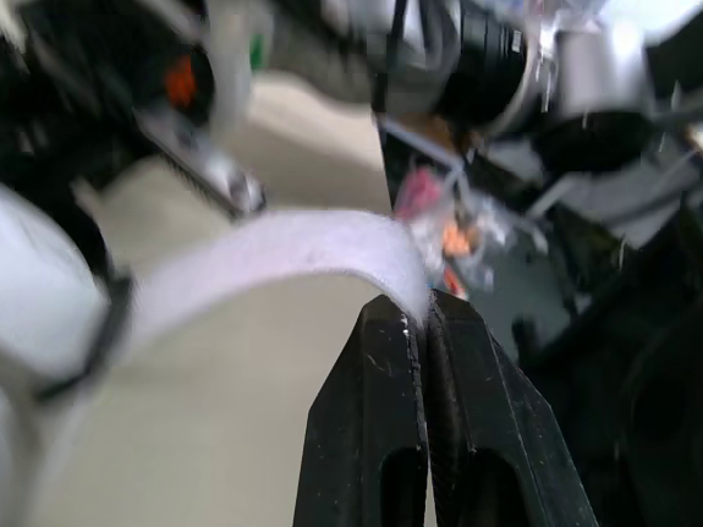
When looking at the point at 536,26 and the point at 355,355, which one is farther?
the point at 536,26

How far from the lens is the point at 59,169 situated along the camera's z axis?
0.429ft

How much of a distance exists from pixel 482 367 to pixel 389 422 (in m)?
0.016

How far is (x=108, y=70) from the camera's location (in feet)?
0.410

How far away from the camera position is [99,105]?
12.9 cm

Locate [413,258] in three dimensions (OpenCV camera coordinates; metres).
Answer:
(0.011, -0.001, 0.085)

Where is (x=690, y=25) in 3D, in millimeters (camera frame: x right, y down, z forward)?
(172, -121, 237)

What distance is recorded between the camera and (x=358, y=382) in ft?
0.219

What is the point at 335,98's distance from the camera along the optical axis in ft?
0.776

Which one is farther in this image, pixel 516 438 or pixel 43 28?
pixel 43 28

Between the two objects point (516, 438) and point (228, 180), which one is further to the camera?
point (228, 180)

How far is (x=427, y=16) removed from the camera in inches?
8.71

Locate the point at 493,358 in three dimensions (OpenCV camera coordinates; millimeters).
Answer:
(20, 14, 68)

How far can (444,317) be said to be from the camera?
76 millimetres

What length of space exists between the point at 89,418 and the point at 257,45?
0.437 feet

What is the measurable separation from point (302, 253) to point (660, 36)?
0.882 ft

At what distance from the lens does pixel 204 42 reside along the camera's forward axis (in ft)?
0.478

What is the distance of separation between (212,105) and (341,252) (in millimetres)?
97

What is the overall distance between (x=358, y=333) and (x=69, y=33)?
0.111 metres

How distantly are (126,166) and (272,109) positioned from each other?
0.488 feet

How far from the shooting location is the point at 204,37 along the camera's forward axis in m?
0.146

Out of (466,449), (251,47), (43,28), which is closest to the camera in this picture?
(466,449)

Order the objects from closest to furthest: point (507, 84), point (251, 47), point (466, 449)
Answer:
point (466, 449)
point (251, 47)
point (507, 84)
